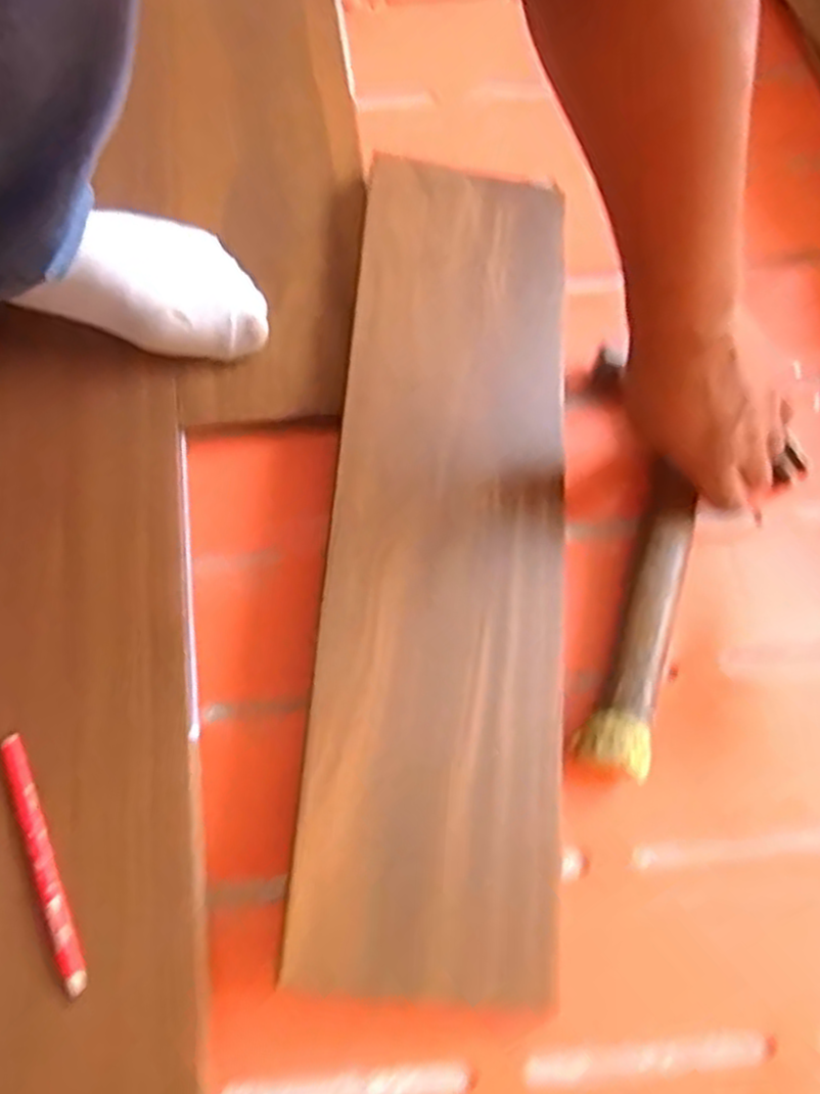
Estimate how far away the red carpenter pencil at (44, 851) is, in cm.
44.7
